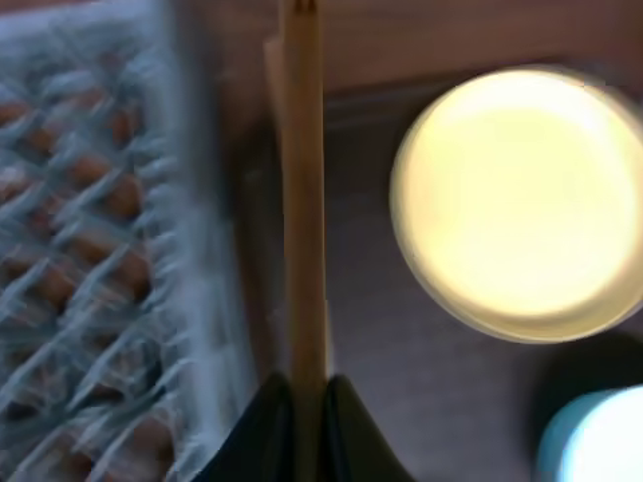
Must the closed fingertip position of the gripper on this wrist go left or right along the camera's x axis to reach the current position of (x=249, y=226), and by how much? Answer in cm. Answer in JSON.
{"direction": "left", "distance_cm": 4.6}

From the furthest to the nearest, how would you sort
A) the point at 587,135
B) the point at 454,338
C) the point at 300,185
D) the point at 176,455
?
the point at 587,135
the point at 454,338
the point at 176,455
the point at 300,185

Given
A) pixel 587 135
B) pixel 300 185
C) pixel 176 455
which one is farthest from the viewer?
pixel 587 135

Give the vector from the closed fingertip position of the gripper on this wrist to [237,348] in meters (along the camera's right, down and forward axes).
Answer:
(-0.050, 0.036, 0.184)

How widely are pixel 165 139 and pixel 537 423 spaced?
315mm

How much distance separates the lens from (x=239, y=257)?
0.292m

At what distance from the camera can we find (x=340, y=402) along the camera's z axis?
77 millimetres

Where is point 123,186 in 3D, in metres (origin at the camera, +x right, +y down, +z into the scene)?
(-0.136, -0.037, 0.294)

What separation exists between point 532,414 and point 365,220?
0.169 metres

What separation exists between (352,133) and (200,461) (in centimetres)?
24.0

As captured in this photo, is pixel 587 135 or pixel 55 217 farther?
pixel 587 135

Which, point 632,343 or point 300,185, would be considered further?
point 632,343

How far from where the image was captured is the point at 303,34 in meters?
0.085

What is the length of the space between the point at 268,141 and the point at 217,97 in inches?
2.05

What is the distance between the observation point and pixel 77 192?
0.954ft

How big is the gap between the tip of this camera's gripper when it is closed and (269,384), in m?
0.013

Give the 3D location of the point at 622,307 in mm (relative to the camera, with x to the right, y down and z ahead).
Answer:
(197, 43, 288)

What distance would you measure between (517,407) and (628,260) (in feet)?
0.415

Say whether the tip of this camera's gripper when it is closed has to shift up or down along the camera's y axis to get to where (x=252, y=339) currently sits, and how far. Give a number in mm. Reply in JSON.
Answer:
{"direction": "down", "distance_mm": 30}

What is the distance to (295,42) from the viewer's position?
8.5 centimetres

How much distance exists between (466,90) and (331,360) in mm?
208

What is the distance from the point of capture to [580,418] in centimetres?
26.1

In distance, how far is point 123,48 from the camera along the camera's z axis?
302 millimetres

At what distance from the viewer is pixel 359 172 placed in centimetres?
31.0

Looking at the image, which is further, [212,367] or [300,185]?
[212,367]

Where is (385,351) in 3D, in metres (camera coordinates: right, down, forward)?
(0.042, 0.074, 0.291)

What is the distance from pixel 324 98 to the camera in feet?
1.039
